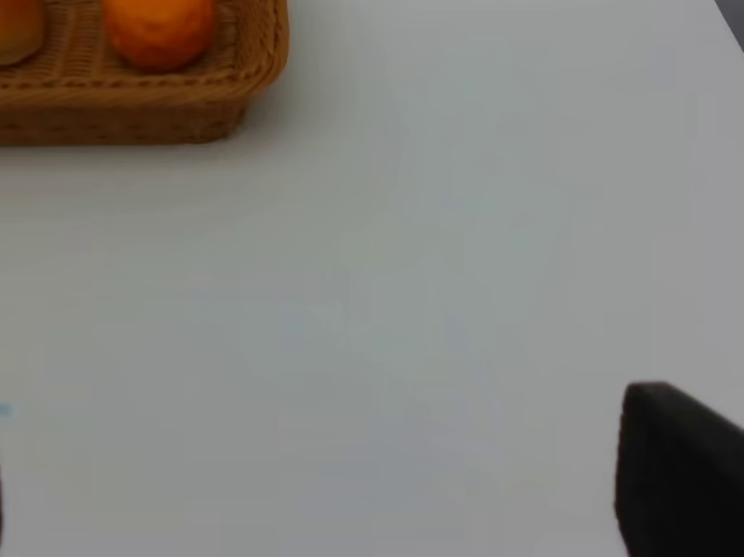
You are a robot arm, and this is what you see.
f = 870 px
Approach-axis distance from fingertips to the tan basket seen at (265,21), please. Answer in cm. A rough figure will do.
Roughly 43 centimetres.
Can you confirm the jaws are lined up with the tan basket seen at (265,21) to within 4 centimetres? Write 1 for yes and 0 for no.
1
